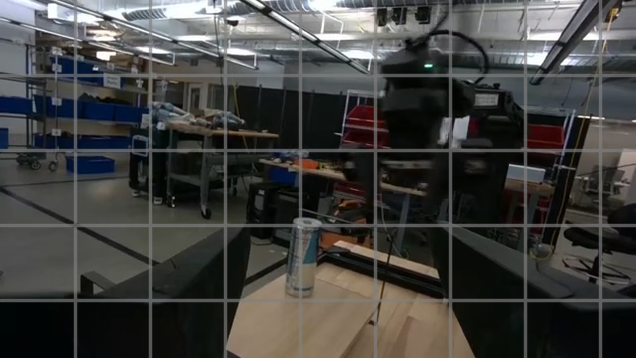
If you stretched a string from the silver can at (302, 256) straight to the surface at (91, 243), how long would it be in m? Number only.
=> 2.81
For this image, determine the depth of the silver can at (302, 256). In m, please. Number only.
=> 0.57
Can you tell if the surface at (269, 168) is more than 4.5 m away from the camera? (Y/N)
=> N
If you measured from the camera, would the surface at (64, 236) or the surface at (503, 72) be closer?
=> surface at (64, 236)
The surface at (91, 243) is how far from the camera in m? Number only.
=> 2.64
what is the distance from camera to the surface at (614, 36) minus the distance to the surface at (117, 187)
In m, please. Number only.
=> -0.84
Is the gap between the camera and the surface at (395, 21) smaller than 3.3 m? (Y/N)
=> N
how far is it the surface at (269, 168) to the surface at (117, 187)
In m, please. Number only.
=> 2.29
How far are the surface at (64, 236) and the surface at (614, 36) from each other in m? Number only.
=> 5.78
